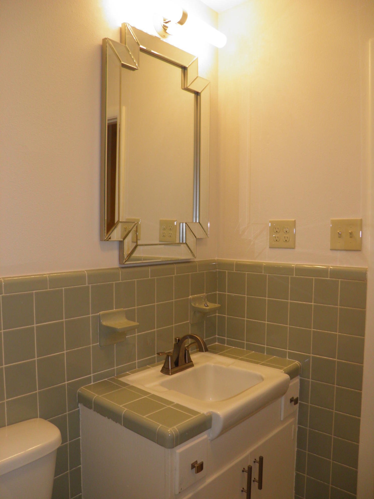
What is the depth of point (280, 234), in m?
1.78
